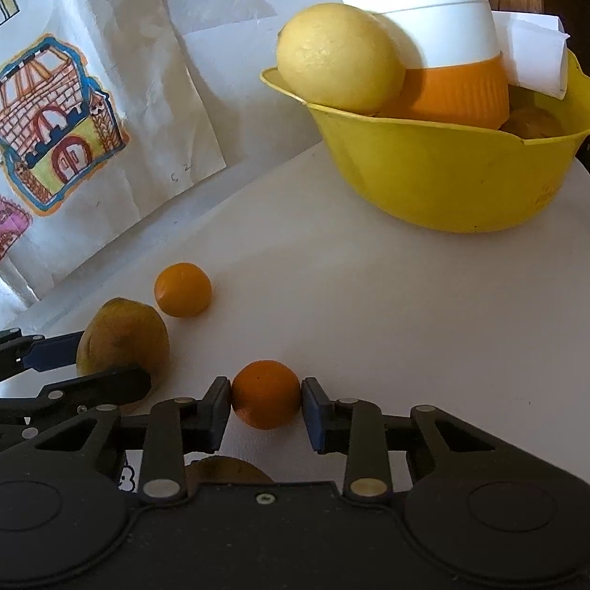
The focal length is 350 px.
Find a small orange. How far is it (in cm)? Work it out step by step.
Position in the image: (265, 392)
Edge pixels: (266, 360), (266, 429)
Size in pixels = 429 - 360 = 69 px
Physical size ≈ 2.9 cm
Depth = focal length · physical size / size in pixels = 350 · 2.9 / 69 = 14.7 cm
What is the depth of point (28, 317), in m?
0.236
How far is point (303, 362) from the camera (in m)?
0.180
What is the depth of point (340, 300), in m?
0.194
